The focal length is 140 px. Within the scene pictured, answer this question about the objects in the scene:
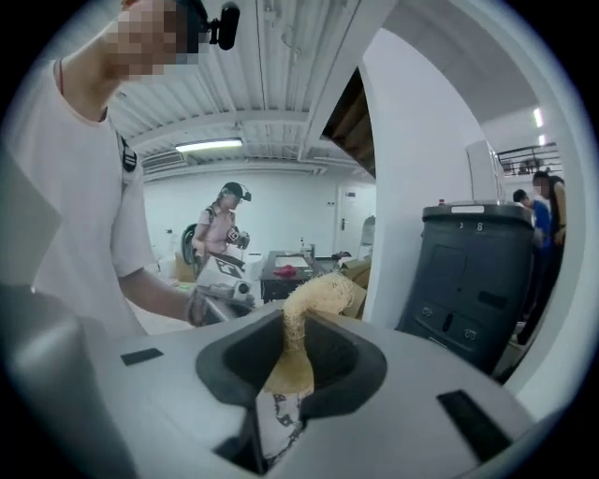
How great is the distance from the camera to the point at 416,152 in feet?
2.231

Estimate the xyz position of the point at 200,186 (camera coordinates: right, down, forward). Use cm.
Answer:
(-223.9, -130.1, 285.2)

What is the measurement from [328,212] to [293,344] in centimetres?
352.4

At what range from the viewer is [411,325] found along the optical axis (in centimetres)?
54.6

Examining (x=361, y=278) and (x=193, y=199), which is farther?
(x=193, y=199)

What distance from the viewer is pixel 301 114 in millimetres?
1608

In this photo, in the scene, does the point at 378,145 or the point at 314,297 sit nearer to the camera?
the point at 314,297

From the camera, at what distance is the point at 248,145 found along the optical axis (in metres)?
2.462

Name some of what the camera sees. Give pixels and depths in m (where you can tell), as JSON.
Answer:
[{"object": "yellowish sponge", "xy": [317, 297], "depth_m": 0.108}, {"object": "black bin", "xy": [477, 272]}]

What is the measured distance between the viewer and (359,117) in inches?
54.18

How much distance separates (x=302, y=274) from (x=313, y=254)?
17.43 inches

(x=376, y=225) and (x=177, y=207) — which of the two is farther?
(x=177, y=207)

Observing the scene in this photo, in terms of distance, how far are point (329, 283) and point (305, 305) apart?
2.7 centimetres

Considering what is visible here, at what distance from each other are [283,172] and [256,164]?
0.672 m

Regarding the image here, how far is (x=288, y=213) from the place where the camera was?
130.97 inches

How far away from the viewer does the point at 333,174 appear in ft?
10.918

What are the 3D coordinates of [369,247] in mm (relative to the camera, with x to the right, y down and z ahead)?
(854, 68, 1532)

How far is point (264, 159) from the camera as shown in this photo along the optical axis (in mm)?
2924
